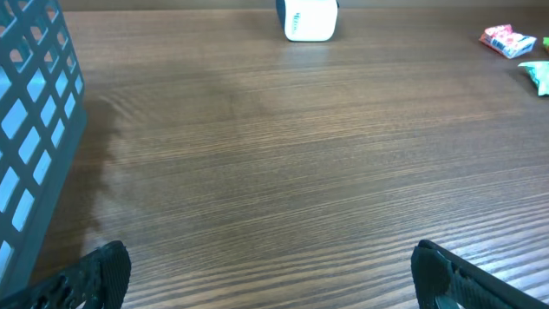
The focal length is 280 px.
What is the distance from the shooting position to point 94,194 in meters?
0.251

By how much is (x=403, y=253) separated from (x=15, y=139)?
11.54 inches

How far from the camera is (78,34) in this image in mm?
437

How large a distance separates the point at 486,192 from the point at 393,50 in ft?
0.990

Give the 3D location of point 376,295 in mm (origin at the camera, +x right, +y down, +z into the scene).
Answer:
(79, 109, 216)

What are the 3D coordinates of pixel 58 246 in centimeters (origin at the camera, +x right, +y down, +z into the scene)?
(-16.9, 7.2, 21.7)

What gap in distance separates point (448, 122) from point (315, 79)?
190 mm

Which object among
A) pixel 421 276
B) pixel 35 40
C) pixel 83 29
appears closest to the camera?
pixel 421 276

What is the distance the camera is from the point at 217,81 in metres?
0.386

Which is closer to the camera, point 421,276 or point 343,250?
point 421,276

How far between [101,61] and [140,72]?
66 millimetres

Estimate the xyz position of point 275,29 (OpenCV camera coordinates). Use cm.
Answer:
(0.1, -22.5, 50.8)

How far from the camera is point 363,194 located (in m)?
0.280

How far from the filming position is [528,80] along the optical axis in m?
0.474

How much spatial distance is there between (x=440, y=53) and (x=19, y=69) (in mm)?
587

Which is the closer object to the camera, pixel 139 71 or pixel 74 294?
pixel 74 294

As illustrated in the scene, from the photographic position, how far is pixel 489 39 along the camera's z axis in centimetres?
54.1

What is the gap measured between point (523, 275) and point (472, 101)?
26.4cm

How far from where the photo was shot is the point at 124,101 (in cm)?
34.0

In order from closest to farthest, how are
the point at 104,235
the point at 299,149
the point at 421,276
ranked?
the point at 421,276
the point at 104,235
the point at 299,149

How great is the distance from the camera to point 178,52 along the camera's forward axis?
42.7cm

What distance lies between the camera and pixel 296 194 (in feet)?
0.893

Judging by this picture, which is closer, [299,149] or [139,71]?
[299,149]
